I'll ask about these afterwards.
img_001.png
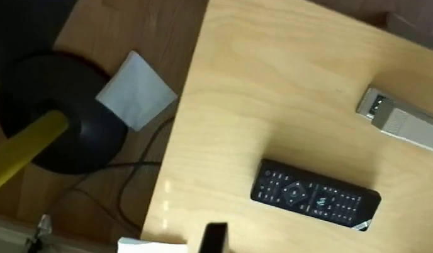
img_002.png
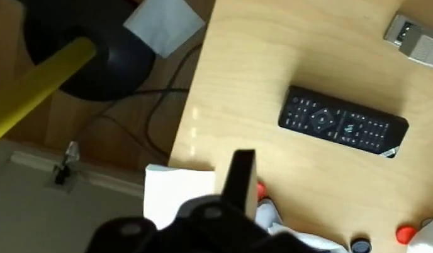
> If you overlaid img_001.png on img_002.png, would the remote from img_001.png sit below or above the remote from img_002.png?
below
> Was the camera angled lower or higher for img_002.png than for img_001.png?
lower
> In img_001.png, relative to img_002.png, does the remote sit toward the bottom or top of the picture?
bottom
